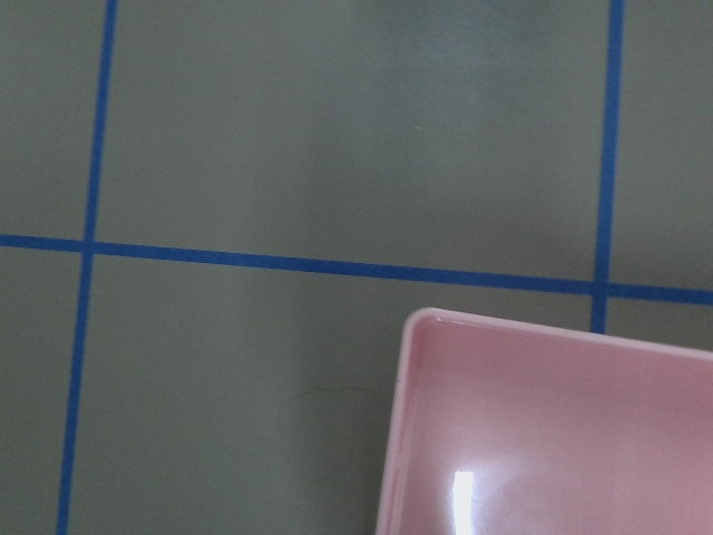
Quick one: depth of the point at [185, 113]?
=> ~41.8 cm.
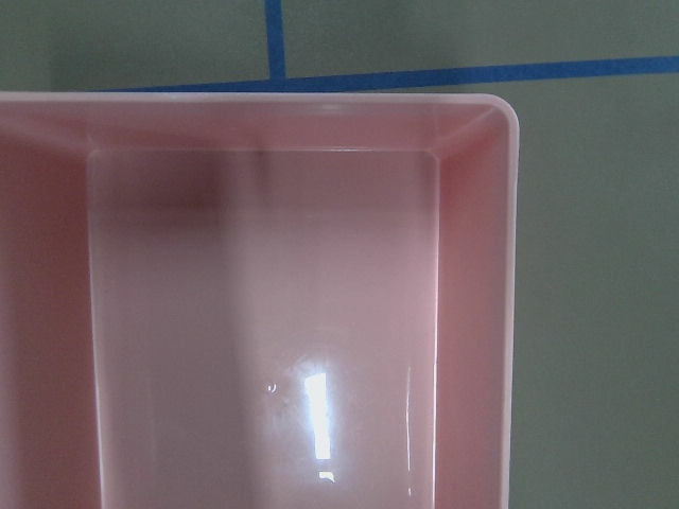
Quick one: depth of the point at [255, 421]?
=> ~32.1 cm.
